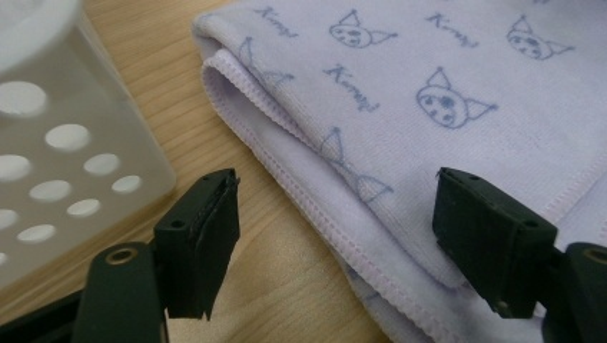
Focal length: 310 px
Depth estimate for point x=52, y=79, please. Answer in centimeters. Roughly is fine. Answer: It's 7 cm away.
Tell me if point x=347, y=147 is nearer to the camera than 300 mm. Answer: yes
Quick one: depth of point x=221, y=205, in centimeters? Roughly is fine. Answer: Looks like 8 cm.
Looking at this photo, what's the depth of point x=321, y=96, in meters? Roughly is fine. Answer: That's 0.11 m.
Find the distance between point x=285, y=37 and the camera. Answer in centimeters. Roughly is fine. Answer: It's 13 cm away.
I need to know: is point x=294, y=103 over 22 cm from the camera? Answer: no
